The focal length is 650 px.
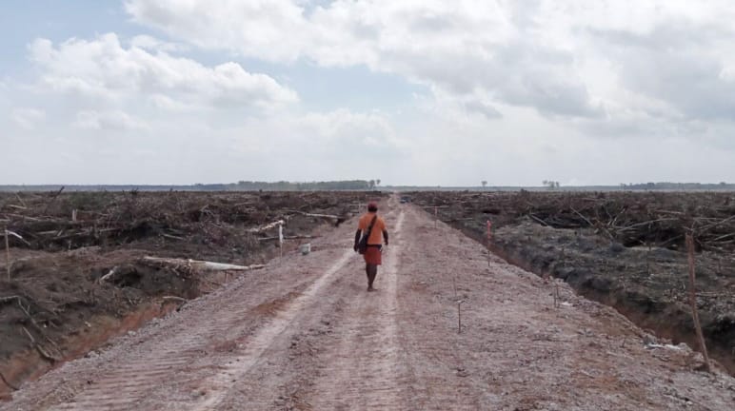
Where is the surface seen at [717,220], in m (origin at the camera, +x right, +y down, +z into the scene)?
(14.44, 0.61, 26.69)

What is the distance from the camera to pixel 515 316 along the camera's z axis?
11.2 m

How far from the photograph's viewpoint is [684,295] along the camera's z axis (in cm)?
1380

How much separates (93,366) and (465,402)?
4969mm

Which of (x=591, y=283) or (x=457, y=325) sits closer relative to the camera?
(x=457, y=325)

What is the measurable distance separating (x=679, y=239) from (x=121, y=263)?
1965 cm

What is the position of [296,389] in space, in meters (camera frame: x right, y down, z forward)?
(-0.77, 1.99, 6.98)

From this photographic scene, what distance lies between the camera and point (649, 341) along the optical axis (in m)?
9.95

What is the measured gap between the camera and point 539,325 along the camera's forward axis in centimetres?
1044

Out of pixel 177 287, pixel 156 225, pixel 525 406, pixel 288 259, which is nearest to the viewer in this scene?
pixel 525 406

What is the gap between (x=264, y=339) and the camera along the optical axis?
927 cm

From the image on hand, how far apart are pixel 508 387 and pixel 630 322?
5.72 meters

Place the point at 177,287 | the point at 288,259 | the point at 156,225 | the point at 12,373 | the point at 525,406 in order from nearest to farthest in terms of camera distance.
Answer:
1. the point at 525,406
2. the point at 12,373
3. the point at 177,287
4. the point at 288,259
5. the point at 156,225

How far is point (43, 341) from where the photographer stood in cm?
1056

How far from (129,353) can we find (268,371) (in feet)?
8.42

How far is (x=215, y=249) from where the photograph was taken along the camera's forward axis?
20719mm

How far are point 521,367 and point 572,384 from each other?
0.83m

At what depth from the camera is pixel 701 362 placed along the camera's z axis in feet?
27.6

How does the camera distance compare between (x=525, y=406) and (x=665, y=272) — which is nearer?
(x=525, y=406)

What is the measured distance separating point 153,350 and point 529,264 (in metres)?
15.0

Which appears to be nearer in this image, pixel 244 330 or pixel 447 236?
pixel 244 330

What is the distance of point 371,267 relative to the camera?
13.4 m

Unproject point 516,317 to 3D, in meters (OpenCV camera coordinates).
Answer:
(2.57, 1.93, 11.13)
